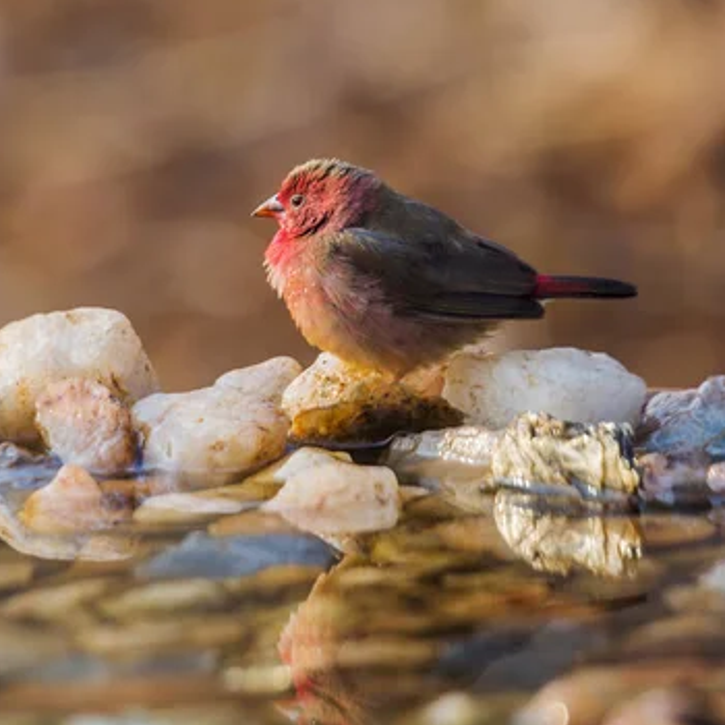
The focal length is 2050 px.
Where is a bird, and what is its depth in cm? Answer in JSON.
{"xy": [394, 272], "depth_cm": 50.5}
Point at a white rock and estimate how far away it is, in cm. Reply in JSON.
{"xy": [543, 386], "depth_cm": 46.4}
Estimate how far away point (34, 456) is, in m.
0.462
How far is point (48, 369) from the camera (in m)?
0.475
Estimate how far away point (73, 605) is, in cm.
36.6
